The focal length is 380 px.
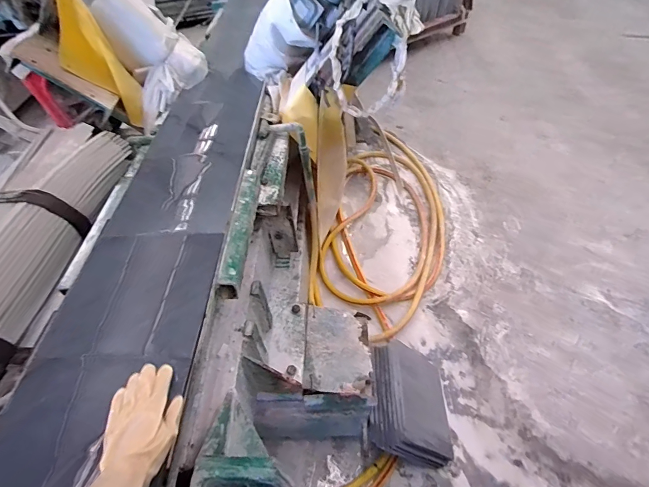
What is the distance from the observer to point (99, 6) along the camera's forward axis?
3.924ft

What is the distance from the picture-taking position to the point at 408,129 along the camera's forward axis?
2.40 meters

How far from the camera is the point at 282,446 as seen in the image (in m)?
1.23

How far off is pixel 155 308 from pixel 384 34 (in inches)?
42.45

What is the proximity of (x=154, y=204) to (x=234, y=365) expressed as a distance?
466 mm

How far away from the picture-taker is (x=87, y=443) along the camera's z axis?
0.60 metres

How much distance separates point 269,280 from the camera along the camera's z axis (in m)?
1.20

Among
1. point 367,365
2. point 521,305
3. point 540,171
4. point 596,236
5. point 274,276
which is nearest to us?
point 367,365

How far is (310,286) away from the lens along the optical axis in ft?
5.32

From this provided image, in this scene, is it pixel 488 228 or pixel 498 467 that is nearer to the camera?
pixel 498 467

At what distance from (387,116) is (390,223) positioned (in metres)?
0.92

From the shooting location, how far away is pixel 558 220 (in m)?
1.86

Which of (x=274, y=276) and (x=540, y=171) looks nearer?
(x=274, y=276)

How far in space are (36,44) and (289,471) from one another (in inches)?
61.09

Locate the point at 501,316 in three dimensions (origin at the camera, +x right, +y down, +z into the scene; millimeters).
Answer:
(726, 300, 1563)

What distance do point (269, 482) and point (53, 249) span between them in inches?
32.04

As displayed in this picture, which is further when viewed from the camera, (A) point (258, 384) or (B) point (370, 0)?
(B) point (370, 0)

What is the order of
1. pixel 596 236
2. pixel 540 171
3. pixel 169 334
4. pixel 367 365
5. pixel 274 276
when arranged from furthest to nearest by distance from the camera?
pixel 540 171
pixel 596 236
pixel 274 276
pixel 367 365
pixel 169 334

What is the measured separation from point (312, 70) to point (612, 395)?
1.51 metres

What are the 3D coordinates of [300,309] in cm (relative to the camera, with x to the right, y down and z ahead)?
(-7.2, 19.9, 114.6)

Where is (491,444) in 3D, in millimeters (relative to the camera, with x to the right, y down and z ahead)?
(550, 665, 1260)

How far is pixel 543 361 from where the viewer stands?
1.43m

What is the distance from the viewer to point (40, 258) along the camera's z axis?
3.148 ft
